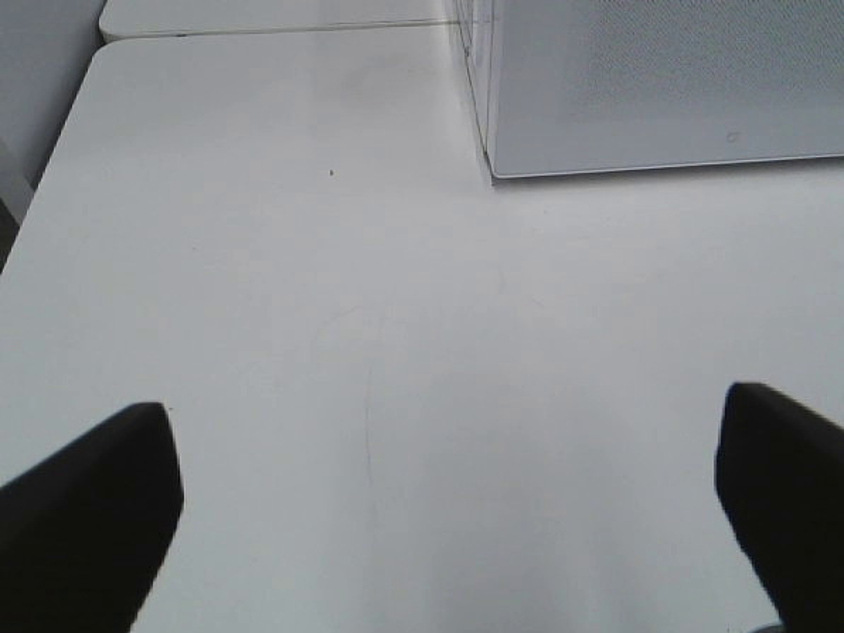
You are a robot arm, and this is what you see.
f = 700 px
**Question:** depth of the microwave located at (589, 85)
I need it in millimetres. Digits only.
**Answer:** 469

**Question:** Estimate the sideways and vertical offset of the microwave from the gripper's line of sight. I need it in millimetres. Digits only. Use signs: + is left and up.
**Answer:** (-99, +45)

